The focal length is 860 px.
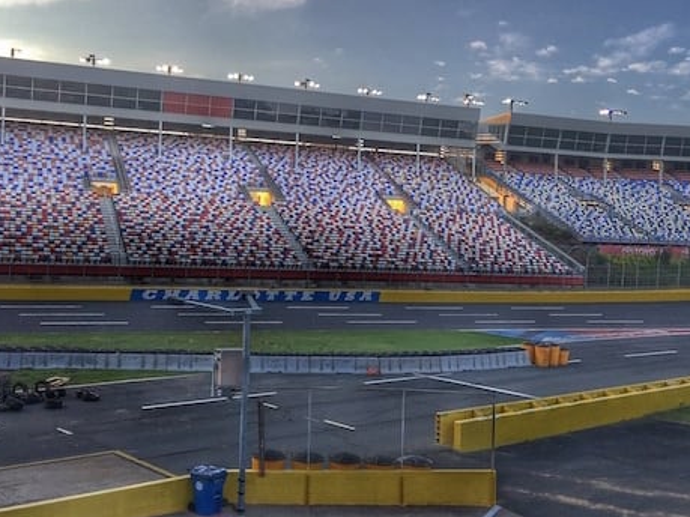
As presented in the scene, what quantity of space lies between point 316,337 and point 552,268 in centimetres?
2474

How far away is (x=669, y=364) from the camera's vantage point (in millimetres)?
31972

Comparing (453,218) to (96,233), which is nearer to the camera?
(96,233)

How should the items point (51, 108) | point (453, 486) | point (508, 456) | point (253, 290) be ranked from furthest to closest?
point (51, 108), point (253, 290), point (508, 456), point (453, 486)

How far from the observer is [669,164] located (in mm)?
80211

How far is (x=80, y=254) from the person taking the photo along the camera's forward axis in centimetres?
4357

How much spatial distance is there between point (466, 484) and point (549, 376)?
1400 cm

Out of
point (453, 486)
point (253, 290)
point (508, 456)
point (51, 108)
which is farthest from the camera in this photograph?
point (51, 108)

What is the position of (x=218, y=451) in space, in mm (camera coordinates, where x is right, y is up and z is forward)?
(-2726, -4167, 18502)

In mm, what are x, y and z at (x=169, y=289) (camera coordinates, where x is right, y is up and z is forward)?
(-8806, -1541, 42793)

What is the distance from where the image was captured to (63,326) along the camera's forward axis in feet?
109

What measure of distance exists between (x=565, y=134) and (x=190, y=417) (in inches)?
2355

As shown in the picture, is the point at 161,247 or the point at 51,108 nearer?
the point at 161,247

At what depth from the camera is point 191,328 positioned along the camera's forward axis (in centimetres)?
3485

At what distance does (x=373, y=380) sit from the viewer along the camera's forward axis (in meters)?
27.2

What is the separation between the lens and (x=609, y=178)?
75.4 m

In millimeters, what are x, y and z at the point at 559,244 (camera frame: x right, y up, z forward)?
(14834, 991, 59853)

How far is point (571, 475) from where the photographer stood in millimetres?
17982

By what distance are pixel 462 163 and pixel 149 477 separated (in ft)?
189

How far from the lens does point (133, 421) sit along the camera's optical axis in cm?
2077

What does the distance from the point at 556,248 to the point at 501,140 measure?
736 inches

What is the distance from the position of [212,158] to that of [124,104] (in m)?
7.27
